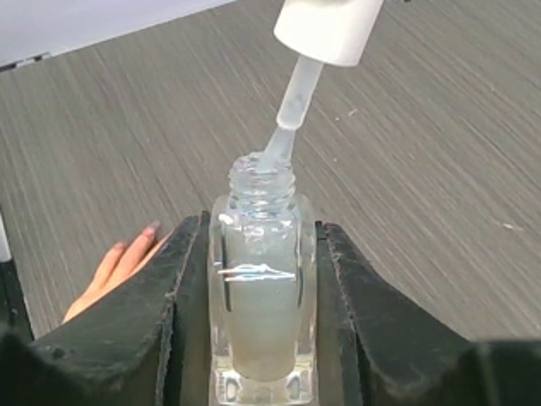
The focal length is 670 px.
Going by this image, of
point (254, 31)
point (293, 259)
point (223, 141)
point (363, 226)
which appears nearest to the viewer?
point (293, 259)

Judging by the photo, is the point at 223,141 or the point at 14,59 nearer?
the point at 223,141

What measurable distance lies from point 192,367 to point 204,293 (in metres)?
0.02

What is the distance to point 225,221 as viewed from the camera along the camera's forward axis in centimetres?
13.0

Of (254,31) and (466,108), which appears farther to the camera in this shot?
(254,31)

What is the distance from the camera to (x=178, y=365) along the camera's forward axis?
0.298 feet

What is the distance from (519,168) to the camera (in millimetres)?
587

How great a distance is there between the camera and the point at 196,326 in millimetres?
105

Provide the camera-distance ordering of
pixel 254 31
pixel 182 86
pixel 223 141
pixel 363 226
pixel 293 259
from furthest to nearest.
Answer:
pixel 254 31 → pixel 182 86 → pixel 223 141 → pixel 363 226 → pixel 293 259

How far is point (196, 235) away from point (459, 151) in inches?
20.23

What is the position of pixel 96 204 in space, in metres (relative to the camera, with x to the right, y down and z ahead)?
(-0.151, 0.001, 0.588)

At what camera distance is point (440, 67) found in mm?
686

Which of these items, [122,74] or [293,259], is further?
[122,74]

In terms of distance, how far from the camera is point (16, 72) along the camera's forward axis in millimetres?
721

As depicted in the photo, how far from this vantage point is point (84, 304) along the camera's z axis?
49.0cm

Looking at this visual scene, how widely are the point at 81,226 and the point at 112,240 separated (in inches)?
1.31

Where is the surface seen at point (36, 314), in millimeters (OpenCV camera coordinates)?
(-178, 84, 518)

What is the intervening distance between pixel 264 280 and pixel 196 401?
29 mm

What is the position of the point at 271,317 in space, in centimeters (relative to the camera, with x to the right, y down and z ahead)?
(0.0, 2.2, 13.3)

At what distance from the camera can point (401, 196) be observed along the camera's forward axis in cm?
57.5

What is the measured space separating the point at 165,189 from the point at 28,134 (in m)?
0.16

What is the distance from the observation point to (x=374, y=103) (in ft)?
2.15

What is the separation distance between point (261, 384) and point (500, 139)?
0.53 metres
